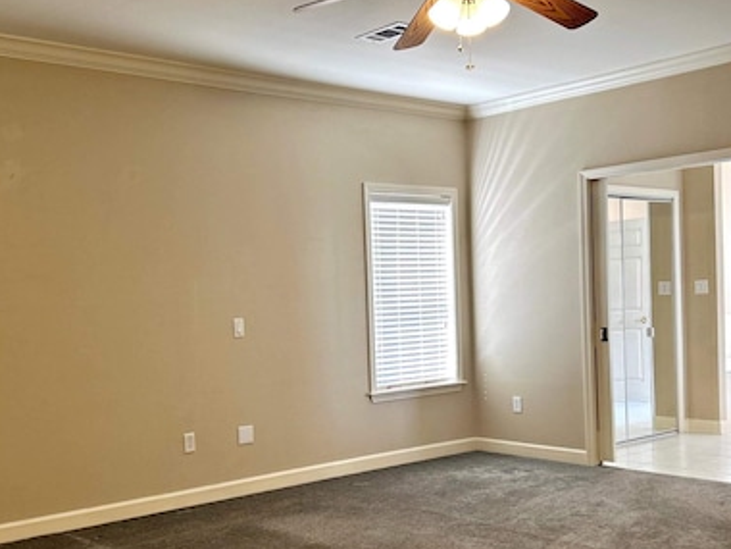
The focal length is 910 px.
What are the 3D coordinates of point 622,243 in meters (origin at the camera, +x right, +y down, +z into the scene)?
(2.21, -0.26, 7.98)

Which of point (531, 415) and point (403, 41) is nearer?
point (403, 41)

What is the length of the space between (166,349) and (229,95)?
1676 millimetres

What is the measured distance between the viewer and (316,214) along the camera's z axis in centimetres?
622

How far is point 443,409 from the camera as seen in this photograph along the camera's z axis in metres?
6.92

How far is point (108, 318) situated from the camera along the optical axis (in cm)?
517

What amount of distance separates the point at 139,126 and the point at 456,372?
3112 mm

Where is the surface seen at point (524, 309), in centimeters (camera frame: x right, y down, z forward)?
(118, 26, 684)

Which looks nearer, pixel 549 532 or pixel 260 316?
pixel 549 532

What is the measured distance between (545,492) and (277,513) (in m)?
1.67

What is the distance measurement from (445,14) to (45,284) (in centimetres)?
272

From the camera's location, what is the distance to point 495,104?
6.98 meters

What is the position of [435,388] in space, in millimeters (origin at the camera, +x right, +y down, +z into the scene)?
(528, 860, 6847)

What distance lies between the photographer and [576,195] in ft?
21.4

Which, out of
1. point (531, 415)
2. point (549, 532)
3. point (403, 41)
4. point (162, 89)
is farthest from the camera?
point (531, 415)

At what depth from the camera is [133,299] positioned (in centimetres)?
528

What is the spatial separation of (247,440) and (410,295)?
5.78 feet

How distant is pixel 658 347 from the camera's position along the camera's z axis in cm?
802

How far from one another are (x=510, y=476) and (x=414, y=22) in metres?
3.42

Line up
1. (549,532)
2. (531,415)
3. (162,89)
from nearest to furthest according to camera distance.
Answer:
(549,532), (162,89), (531,415)

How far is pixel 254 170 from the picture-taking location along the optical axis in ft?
19.4

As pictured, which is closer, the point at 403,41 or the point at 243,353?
the point at 403,41

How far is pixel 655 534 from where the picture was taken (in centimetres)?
461
